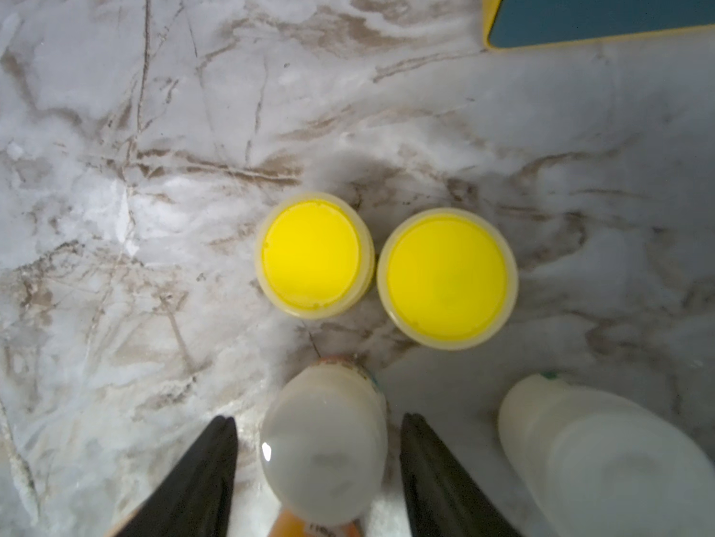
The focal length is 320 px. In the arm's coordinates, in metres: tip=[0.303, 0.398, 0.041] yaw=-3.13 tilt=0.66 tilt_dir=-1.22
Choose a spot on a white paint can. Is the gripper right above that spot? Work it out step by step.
White paint can: at (326, 444)
Spot straight below the gripper: (320, 431)
Error right in the picture ≈ 0.005 m
Error up in the picture ≈ 0.001 m
Picture right, in the arm's axes = (cos(yaw), sin(yaw)) = (cos(-3.13), sin(-3.13)) = (-1.000, -0.012)
Picture up, in the arm's axes = (-sin(yaw), cos(yaw)) = (0.012, -1.000)
Move = error right * picture right + error up * picture up = 0.005 * (-1.000, -0.012) + 0.001 * (0.012, -1.000) = (-0.005, -0.001) m
Goal = tip + move = (0.303, 0.398) + (-0.005, -0.001) = (0.298, 0.397) m
Length of the move = sqrt((-0.005)^2 + (-0.001)^2) = 0.005 m
Lined up (within 0.02 m)? 0.005 < 0.02, so yes
